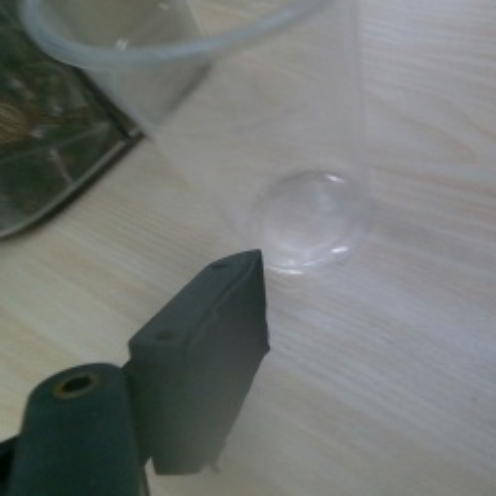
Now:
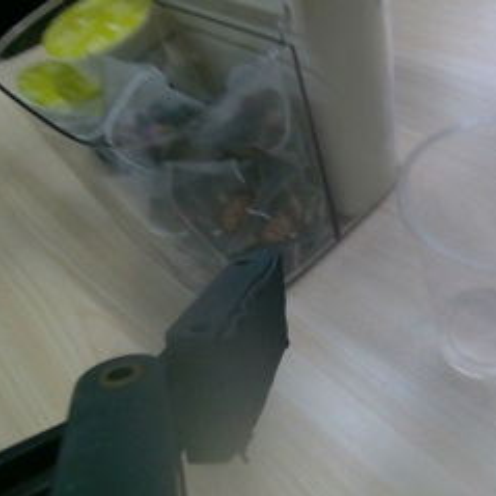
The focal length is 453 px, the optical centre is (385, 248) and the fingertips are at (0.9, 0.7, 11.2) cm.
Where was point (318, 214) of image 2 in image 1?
[73, 104]
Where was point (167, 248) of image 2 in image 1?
out of view
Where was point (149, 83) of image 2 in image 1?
out of view
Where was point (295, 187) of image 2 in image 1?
[11, 62]
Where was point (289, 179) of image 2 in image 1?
out of view
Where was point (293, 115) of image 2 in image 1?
out of view
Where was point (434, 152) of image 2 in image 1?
out of view
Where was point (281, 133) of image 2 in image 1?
out of view
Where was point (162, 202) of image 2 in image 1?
out of view
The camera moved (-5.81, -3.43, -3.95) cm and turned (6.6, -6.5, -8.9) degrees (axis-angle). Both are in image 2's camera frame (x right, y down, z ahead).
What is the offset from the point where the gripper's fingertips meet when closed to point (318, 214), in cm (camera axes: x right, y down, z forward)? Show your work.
Same point in image 1: (73, 104)
Lens distortion: small
Without the rotation = (73, 104) rotated by (-6.6, 6.5, 8.9) degrees = (171, 129)
Shift in x = 171 - 318 = -147 px
Pixels from centre = 171 - 385 = -214 px
Depth = (focal length × move right - pixels from centre × move ahead) / shift = (453 × (-5.81) - (-214) × (-3.95)) / (-147) = (-2631.93 - 845.3) / (-147) = -3477.23 / (-147) = 23.7 cm
Right of the camera = (x - centre x) × depth / focal length = (318 - 385) × 23.7 / 453 = -3.5 cm
Down from the camera = (y - centre y) × depth / focal length = (214 - 248) × 23.7 / 453 = -1.8 cm
Offset = (right, down, depth) - fingertips = (-3.5, -1.8, 23.7) - (0.9, 0.7, 11.2) = (-4.4, -2.5, 12.5) cm
Is that point where the fingertips would close? no
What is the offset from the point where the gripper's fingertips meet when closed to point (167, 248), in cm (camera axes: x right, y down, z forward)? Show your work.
Same point in image 1: out of view, so can't triangulate
Depth ≈ 20.1 cm
Right of the camera = (x - centre x) × depth / focal length = (167 - 385) × 20.1 / 453 = -9.7 cm
Down from the camera = (y - centre y) × depth / focal length = (248 - 248) × 20.1 / 453 = 0.0 cm
Offset = (right, down, depth) - fingertips = (-9.7, 0.0, 20.1) - (0.9, 0.7, 11.2) = (-10.6, -0.7, 8.9) cm
Is that point where the fingertips would close? no
